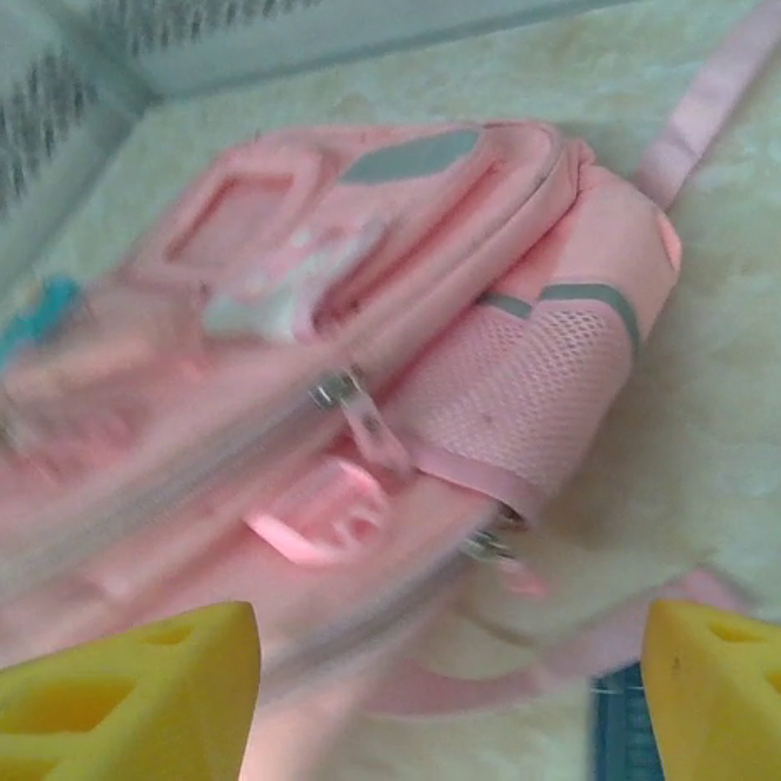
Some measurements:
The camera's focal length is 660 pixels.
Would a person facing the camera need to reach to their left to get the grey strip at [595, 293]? yes
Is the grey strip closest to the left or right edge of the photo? right
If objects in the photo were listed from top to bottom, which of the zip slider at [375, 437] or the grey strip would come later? the zip slider
